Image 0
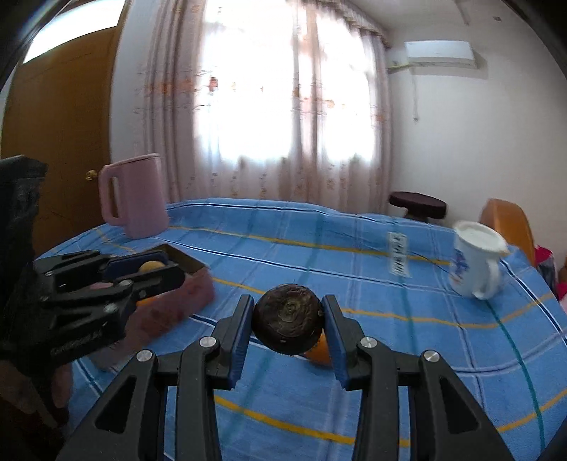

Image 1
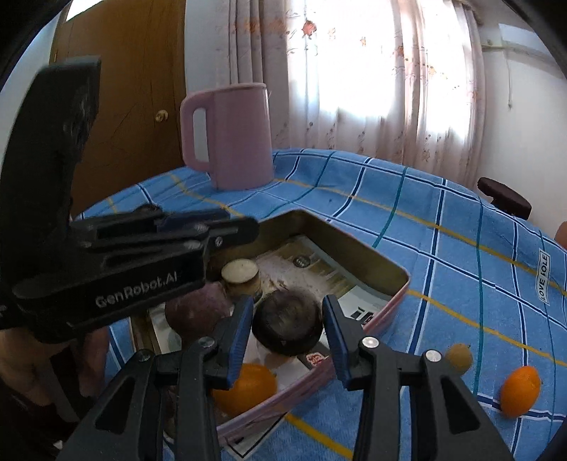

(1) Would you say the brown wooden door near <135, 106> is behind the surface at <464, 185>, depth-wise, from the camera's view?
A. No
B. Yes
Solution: A
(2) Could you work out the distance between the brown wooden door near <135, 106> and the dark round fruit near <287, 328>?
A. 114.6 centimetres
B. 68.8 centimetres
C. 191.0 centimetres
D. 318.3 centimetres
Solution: A
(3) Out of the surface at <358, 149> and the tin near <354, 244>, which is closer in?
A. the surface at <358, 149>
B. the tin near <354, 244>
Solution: B
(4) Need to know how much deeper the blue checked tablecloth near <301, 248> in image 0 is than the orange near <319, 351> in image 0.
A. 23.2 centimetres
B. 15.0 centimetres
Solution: A
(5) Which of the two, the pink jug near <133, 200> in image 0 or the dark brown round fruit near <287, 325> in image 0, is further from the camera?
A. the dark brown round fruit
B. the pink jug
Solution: B
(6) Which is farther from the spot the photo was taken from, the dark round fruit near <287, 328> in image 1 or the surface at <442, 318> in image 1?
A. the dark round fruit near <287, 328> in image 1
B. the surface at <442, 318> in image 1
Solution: B
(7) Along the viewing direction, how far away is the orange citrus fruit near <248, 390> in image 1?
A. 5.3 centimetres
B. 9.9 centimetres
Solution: B
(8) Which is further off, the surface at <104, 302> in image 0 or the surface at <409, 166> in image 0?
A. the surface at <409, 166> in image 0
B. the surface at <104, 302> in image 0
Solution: A
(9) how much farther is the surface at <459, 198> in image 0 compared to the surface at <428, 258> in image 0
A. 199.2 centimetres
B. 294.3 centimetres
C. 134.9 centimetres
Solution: C
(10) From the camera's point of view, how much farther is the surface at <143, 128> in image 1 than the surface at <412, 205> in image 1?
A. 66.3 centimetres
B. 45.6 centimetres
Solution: B
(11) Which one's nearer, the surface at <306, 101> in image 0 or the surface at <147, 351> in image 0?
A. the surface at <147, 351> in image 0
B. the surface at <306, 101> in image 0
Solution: A
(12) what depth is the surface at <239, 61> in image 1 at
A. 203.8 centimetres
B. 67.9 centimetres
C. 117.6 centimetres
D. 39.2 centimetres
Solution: B
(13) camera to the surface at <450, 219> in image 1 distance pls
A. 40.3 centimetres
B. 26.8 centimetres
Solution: B
